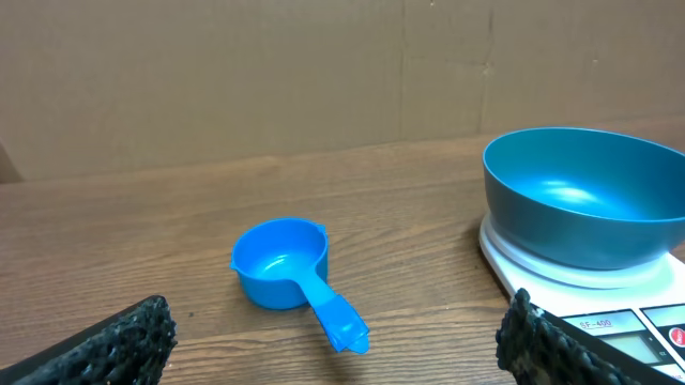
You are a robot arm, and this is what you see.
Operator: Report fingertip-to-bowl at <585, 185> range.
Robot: 36.7 centimetres.
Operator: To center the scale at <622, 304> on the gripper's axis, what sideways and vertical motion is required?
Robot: 21.5 centimetres right, then 12.1 centimetres down.
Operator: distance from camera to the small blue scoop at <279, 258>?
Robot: 35.7 centimetres.
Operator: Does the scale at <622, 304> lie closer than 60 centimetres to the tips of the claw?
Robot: Yes.
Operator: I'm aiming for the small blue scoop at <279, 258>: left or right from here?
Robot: Left.
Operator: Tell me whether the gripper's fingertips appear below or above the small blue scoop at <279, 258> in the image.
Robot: Below.
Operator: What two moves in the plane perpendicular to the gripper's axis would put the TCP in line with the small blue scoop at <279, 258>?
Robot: 6.6 centimetres left, then 14.5 centimetres down.
